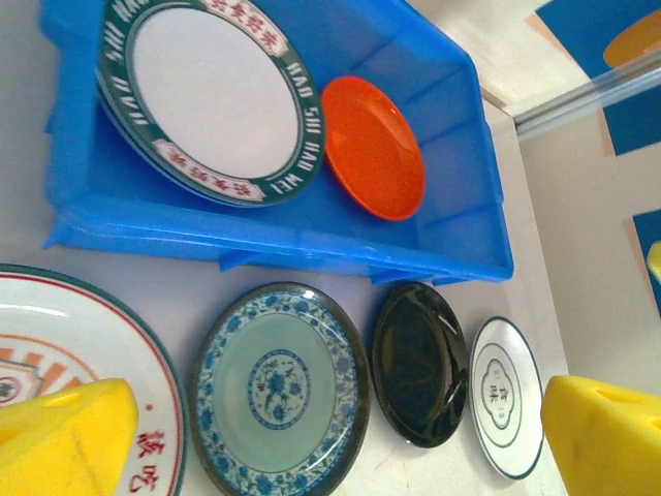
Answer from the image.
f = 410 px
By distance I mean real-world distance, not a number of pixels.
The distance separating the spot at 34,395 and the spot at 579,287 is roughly 31 in.
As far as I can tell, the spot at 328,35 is 15 in from the camera.
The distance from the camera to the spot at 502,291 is 22 in.
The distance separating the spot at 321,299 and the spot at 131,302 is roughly 5 in.
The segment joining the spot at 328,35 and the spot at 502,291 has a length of 16 in.
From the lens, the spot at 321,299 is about 12 in away.
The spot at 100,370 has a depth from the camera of 8 in.
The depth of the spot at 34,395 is 8 in.
